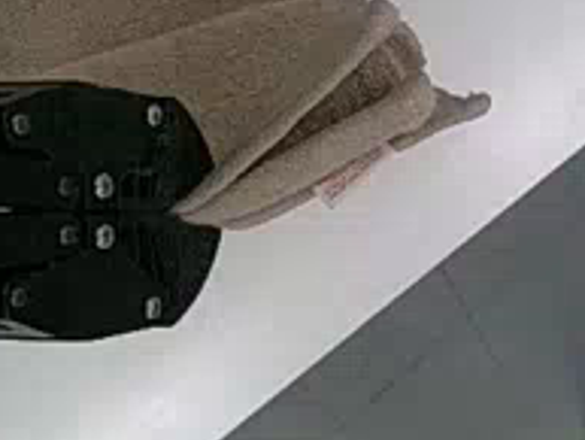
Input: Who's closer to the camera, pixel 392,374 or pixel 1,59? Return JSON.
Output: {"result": "pixel 1,59"}
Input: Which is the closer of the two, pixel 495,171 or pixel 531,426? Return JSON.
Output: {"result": "pixel 495,171"}
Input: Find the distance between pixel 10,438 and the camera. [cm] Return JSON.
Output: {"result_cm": 40.6}
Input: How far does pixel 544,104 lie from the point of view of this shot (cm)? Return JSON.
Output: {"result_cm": 45.6}
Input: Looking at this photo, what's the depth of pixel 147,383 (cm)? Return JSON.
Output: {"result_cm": 42.4}
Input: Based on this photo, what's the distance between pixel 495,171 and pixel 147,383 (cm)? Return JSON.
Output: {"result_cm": 26.9}
